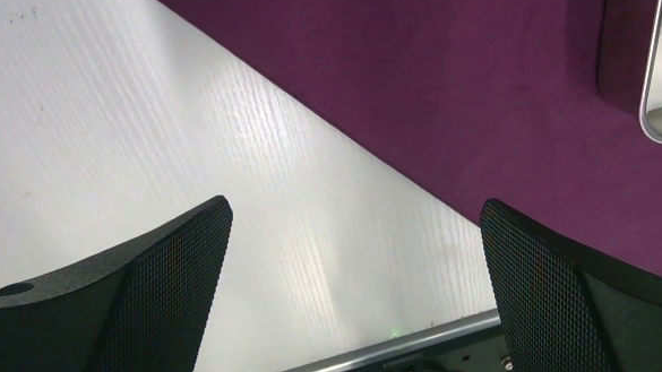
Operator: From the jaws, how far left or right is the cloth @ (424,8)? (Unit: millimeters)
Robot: Right 36 mm
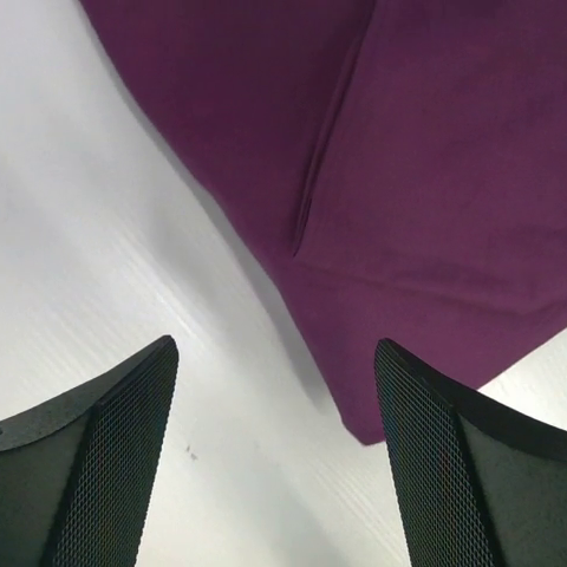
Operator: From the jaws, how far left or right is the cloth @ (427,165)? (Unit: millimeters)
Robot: Right 75 mm
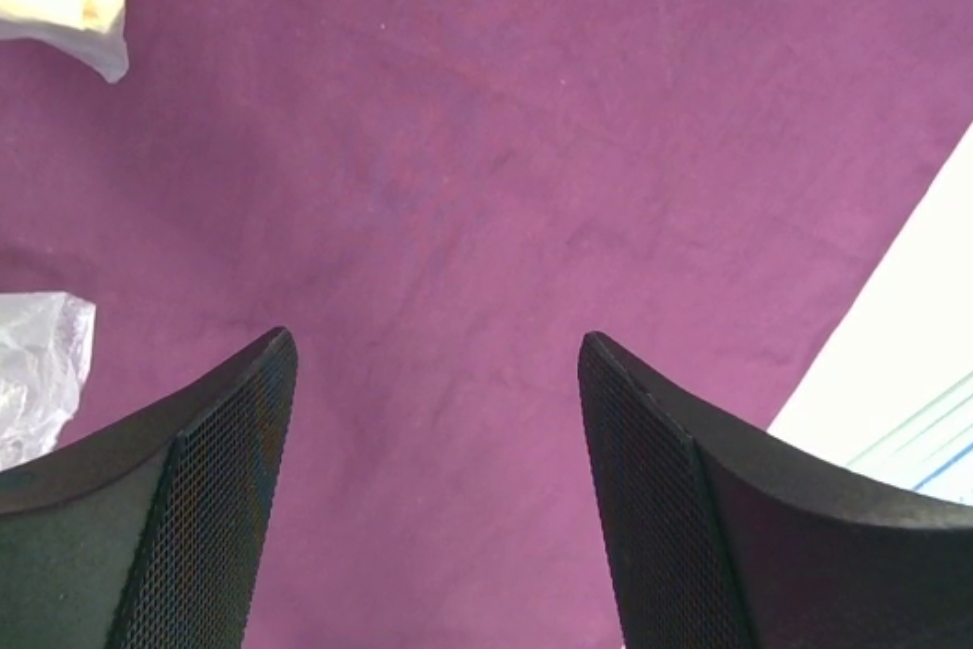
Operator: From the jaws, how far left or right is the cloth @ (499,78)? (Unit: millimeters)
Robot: Right 21 mm
